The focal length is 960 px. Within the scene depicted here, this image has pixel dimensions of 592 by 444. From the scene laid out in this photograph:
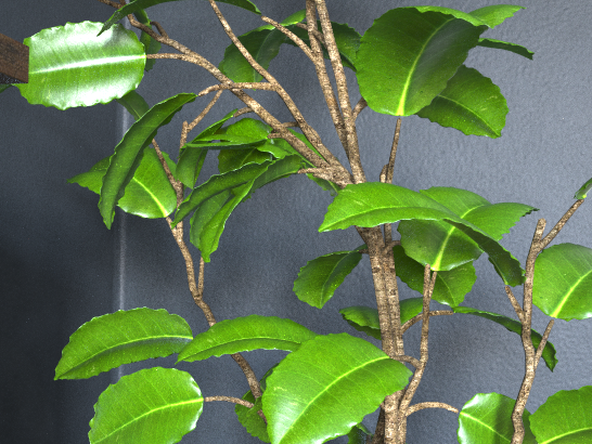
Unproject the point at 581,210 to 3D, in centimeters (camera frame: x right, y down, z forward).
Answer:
(64, -3, 215)

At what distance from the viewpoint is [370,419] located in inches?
87.8

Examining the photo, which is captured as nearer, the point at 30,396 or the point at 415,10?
the point at 415,10

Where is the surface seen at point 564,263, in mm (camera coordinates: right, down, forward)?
(337, 53, 1207)

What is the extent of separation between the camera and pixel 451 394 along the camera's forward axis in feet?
7.19

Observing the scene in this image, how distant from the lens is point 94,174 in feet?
4.93

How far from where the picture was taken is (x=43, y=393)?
2.01 meters

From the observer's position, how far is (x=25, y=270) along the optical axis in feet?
6.37

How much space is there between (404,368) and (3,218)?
109 centimetres

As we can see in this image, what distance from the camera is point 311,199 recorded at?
2.29 meters

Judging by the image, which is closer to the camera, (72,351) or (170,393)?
(170,393)

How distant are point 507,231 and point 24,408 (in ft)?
3.90

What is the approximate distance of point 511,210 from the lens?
3.85 feet

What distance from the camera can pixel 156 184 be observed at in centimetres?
148

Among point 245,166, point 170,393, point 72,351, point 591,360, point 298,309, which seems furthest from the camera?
point 298,309

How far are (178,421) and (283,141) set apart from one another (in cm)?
40

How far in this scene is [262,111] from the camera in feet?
3.99

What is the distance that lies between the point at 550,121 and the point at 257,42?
1.01 metres

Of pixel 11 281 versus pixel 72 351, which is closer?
pixel 72 351

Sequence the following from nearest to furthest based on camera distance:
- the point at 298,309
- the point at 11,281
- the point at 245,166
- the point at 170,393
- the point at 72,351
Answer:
the point at 245,166 → the point at 170,393 → the point at 72,351 → the point at 11,281 → the point at 298,309

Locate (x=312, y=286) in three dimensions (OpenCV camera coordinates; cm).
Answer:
(2, 9, 139)

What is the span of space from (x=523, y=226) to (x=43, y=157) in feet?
3.49

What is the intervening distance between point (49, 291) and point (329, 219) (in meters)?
1.21
